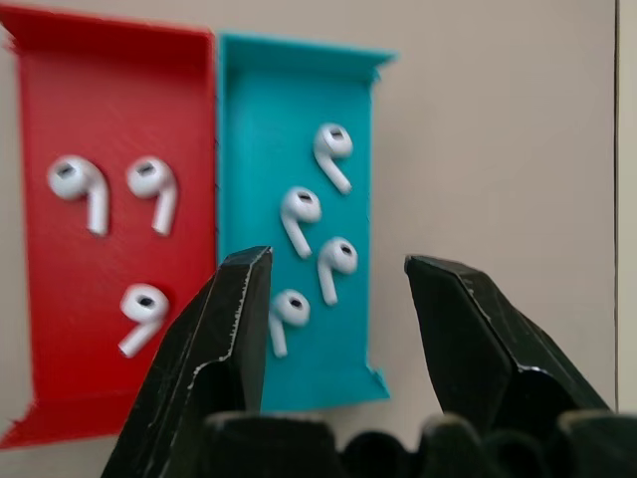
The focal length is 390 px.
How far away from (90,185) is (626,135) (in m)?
0.293

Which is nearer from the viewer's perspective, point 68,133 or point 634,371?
point 68,133

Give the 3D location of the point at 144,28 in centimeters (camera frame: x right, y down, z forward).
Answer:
(-5.8, -7.1, 13.2)

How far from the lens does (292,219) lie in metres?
0.176

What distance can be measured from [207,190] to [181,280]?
0.040m

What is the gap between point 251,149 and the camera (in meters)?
0.172

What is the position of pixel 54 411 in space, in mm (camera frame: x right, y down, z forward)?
(-100, 67, 149)

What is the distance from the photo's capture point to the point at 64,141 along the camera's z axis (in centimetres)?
15.4

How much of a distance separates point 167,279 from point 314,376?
0.080m

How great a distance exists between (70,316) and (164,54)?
0.111m

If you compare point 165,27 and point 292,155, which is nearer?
point 165,27

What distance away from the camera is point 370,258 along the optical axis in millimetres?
191

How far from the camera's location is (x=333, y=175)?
18.0 centimetres

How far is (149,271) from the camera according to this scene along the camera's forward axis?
0.164 metres

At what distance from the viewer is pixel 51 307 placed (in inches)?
6.12

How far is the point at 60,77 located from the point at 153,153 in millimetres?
45

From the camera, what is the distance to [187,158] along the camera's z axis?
16.6 cm

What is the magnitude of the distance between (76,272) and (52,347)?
0.031 meters

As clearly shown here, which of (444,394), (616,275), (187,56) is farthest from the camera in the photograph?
(616,275)

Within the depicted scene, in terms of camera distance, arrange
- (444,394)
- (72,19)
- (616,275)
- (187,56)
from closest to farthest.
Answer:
(444,394) < (72,19) < (187,56) < (616,275)

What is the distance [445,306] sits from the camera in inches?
3.16

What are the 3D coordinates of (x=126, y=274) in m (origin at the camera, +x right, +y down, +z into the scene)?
(-0.077, 0.015, 0.162)

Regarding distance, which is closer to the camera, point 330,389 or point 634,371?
point 330,389
